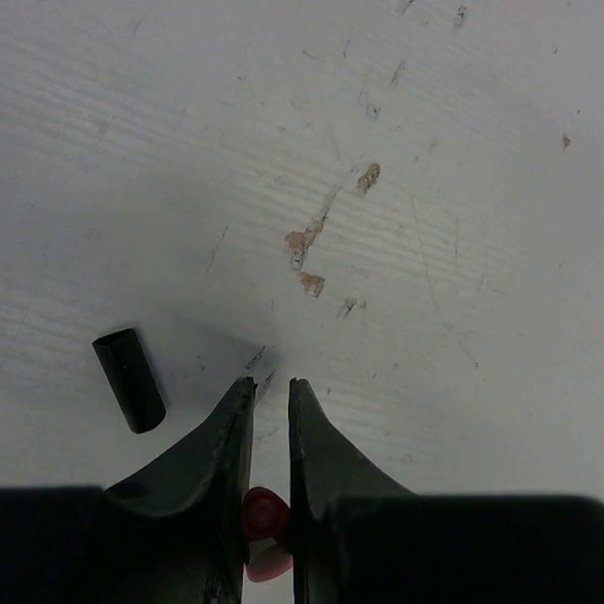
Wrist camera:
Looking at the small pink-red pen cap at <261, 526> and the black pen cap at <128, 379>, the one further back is the black pen cap.
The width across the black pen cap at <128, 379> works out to 0.012 metres.
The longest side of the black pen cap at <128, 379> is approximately 0.032 metres.
